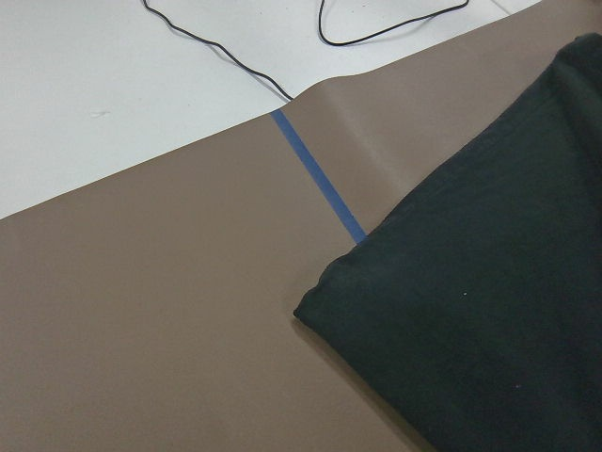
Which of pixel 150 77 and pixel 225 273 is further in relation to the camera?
pixel 150 77

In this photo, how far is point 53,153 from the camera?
51.5 cm

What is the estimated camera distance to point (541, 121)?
37.3 centimetres

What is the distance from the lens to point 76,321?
303 millimetres

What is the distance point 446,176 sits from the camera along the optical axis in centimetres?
34.8

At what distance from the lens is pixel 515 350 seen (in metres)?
0.278

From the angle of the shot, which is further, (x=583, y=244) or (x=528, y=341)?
(x=583, y=244)

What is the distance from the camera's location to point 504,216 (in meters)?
0.327

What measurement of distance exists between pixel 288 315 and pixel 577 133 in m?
0.285

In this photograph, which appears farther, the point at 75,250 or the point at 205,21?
the point at 205,21

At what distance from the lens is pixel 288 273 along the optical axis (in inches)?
12.41

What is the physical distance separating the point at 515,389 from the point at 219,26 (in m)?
0.577

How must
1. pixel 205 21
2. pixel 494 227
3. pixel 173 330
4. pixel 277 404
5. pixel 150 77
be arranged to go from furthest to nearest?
1. pixel 205 21
2. pixel 150 77
3. pixel 494 227
4. pixel 173 330
5. pixel 277 404

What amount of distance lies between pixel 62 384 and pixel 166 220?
0.432 feet

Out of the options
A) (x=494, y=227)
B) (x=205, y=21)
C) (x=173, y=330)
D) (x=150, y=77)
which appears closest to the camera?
(x=173, y=330)

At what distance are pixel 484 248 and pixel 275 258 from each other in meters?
0.152

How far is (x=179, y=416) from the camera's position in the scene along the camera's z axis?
27.1 centimetres

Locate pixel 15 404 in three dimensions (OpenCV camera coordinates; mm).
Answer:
(-183, 112, 277)

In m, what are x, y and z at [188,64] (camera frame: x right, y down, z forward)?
(-0.151, -0.219, 0.583)

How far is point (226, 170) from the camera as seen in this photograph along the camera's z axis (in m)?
0.362

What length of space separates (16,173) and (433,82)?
0.465m

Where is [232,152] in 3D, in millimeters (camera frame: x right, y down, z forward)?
(-58, -65, 371)

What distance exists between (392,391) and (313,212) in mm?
141
